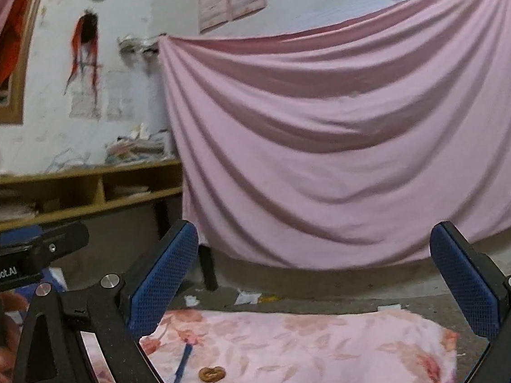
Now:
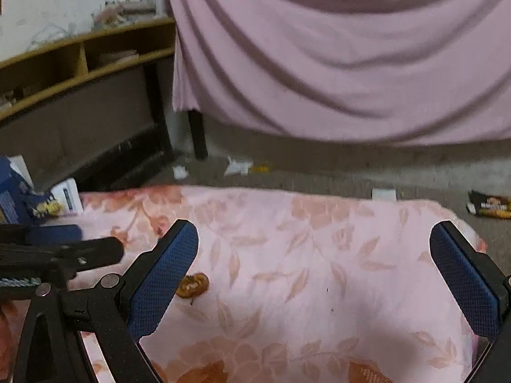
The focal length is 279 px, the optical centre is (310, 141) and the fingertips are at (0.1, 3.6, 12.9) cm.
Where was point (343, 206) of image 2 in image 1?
[324, 320]
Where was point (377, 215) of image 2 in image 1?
[349, 324]
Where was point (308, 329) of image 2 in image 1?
out of view
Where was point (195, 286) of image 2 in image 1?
[215, 374]
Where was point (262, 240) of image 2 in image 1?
[264, 345]
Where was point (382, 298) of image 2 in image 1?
[349, 376]
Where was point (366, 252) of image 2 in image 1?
[339, 348]
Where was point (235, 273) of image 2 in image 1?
[245, 366]
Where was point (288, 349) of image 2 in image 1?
out of view
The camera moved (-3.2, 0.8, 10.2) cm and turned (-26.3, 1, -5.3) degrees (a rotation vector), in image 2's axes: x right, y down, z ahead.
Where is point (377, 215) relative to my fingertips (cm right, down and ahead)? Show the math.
In image 1: (349, 324)
Lens distortion: large, but it has little effect on this depth
Corrected for the turn = (349, 324) rotated by (26.3, -1, 5.3) degrees = (329, 177)
Disparity in x = 329 - 377 = -48 px
Pixels from centre = 329 - 310 = 19 px
Depth = (focal length × move right - pixels from centre × move ahead) / disparity = (279 × (-3.2) - 19 × 10.2) / (-48) = (-892.8 - 193.8) / (-48) = -1086.6 / (-48) = 22.6 cm
Right of the camera ≈ 5.8 cm
Down from the camera ≈ 6.3 cm
From the fingertips = (right, down, depth) - fingertips = (5.8, 6.3, 22.6) - (0.1, 3.6, 12.9) = (5.7, 2.7, 9.7) cm
Between the fingers? no
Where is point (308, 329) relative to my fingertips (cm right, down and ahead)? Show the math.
In image 1: out of view, so can't triangulate
Depth by eye ≈ 14.7 cm
Right of the camera ≈ -0.1 cm
Down from the camera ≈ 11.9 cm
From the fingertips = (right, down, depth) - fingertips = (-0.1, 11.9, 14.7) - (0.1, 3.6, 12.9) = (-0.2, 8.3, 1.8) cm
Between the fingers? no
